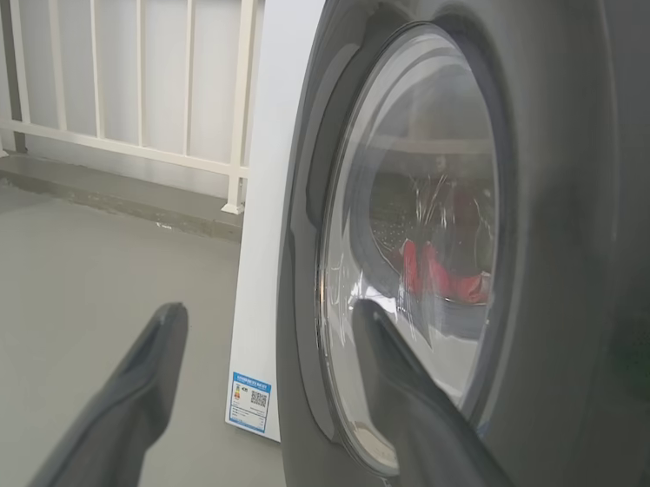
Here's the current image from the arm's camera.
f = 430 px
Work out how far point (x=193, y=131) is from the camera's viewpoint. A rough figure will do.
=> 146 centimeters
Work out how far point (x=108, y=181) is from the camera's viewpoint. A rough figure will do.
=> 166 centimeters
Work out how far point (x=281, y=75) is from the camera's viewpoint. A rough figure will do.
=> 50 centimeters
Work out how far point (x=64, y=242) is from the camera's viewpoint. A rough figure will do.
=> 136 centimeters
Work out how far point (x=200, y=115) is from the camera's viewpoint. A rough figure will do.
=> 144 centimeters
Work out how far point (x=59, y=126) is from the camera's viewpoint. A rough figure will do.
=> 151 centimeters
